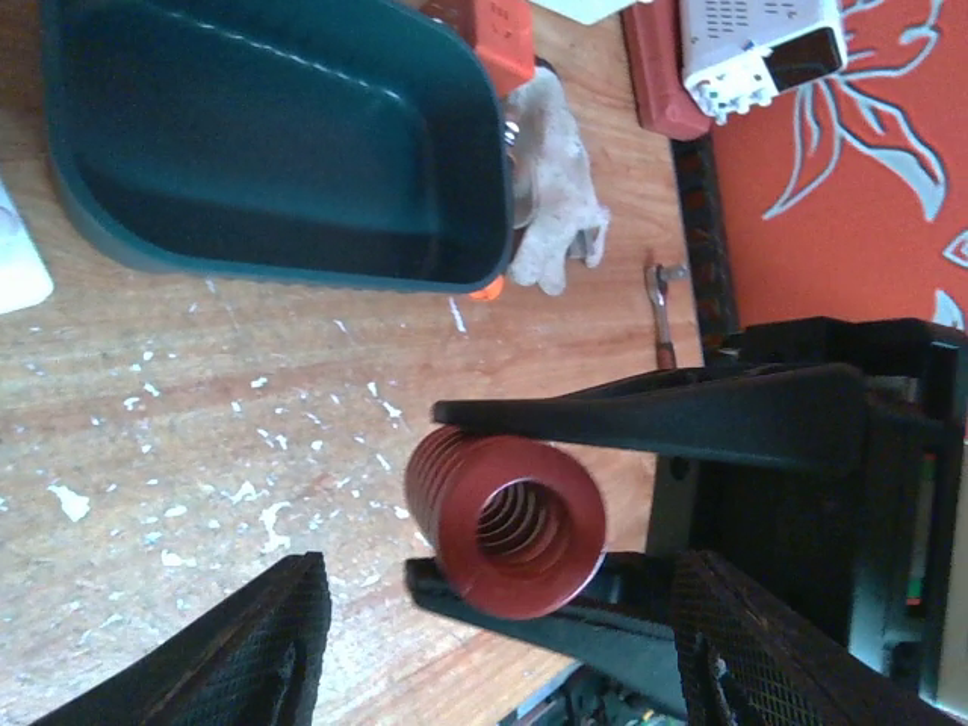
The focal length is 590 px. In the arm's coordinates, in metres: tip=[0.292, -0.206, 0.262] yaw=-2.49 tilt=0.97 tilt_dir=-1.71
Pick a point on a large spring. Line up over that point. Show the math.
Large spring: pixel (508, 510)
Spot straight below the gripper: (477, 574)
Gap right in the image ≈ 0.012 m
Gap up in the image ≈ 0.010 m
Image right, in the arm's axes = (cos(yaw), sin(yaw)) = (cos(-2.49), sin(-2.49)) = (-0.795, -0.606)
Image up, in the arm's axes = (-sin(yaw), cos(yaw)) = (0.606, -0.795)
Move = gap right · image right + gap up · image up = 0.012 · (-0.795, -0.606) + 0.010 · (0.606, -0.795) = (-0.003, -0.015) m
Target = tip + move = (0.292, -0.206) + (-0.003, -0.015) = (0.289, -0.221) m
Length of the move = √((-0.003)² + (-0.015)²) = 0.015 m
Already lined up (within 0.02 m)? 0.015 < 0.02, so yes
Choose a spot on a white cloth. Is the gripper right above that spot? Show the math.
White cloth: pixel (552, 167)
Spot straight below the gripper: (477, 574)
Gap right in the image ≈ 0.272 m
Gap up in the image ≈ 0.256 m
Image right, in the arm's axes = (cos(yaw), sin(yaw)) = (cos(-2.49), sin(-2.49)) = (-0.795, -0.606)
Image up, in the arm's axes = (-sin(yaw), cos(yaw)) = (0.606, -0.795)
Move = gap right · image right + gap up · image up = 0.272 · (-0.795, -0.606) + 0.256 · (0.606, -0.795) = (-0.061, -0.368) m
Target = tip + move = (0.292, -0.206) + (-0.061, -0.368) = (0.231, -0.574) m
Length of the move = √((-0.061)² + (-0.368)²) = 0.373 m
Lined up (within 0.02 m)? 0.373 ≥ 0.02, so no
